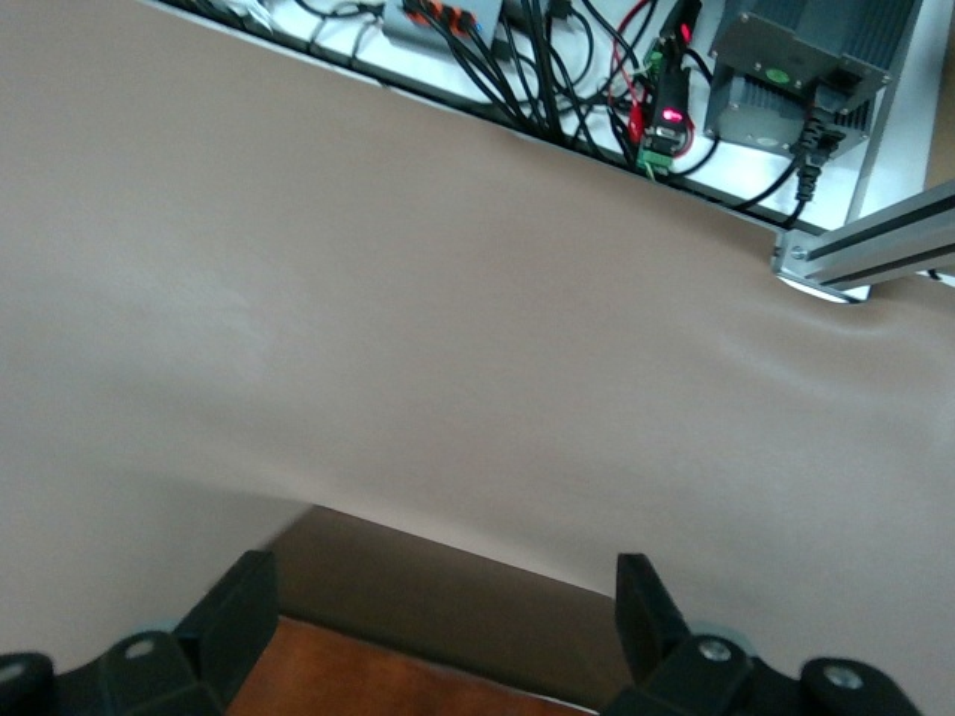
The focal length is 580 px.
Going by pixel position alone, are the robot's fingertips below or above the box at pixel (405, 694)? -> above
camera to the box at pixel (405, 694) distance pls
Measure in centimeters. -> 26.2
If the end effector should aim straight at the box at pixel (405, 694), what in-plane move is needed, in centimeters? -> left: 2.5 / down: 9.7
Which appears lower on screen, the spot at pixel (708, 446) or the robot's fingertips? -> the robot's fingertips
